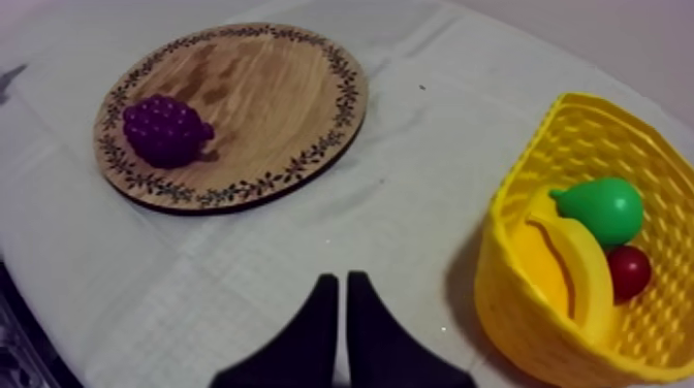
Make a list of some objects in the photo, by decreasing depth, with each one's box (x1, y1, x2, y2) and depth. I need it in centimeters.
1. round wooden board: [94, 24, 368, 212]; 40.0 cm
2. purple toy grapes: [123, 94, 214, 168]; 31.3 cm
3. yellow basket: [475, 93, 694, 387]; 31.3 cm
4. green toy pear: [549, 177, 643, 248]; 28.4 cm
5. yellow toy banana: [527, 190, 613, 343]; 28.4 cm
6. red toy ball: [607, 246, 652, 302]; 26.9 cm

